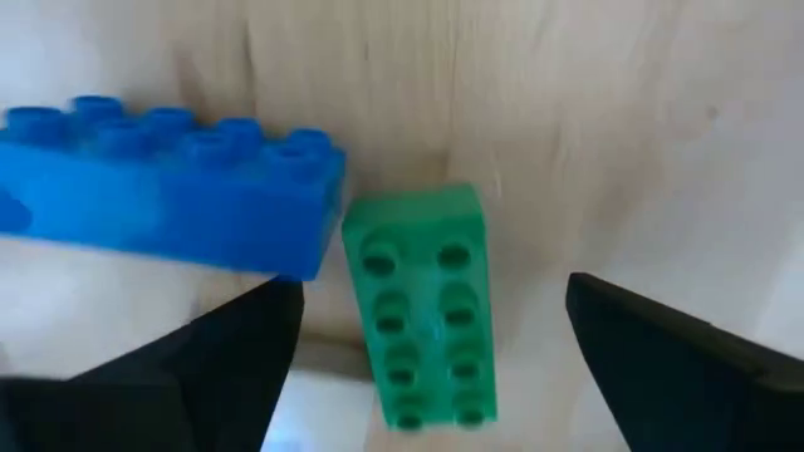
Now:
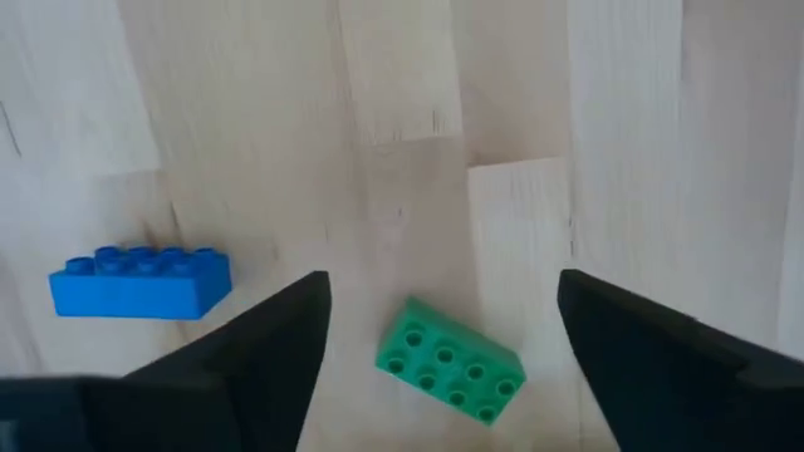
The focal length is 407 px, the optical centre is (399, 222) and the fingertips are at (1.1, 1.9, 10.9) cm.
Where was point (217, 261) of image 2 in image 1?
[334, 162]
